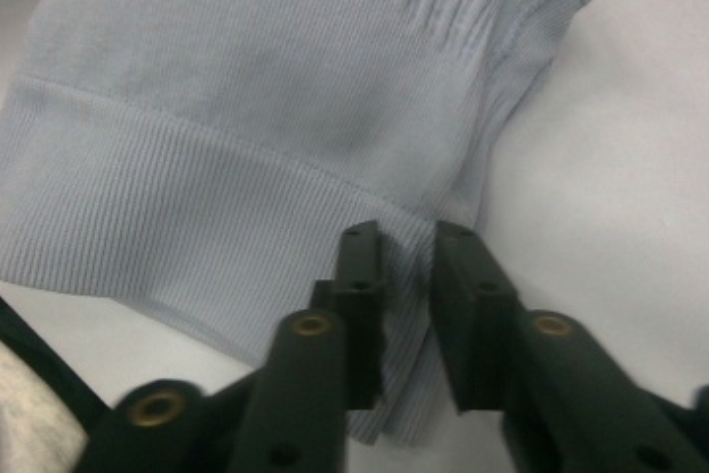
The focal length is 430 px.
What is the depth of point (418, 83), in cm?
10.0
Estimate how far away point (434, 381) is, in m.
0.097
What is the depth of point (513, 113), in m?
0.149
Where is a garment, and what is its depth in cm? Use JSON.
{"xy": [243, 148], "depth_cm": 9.3}
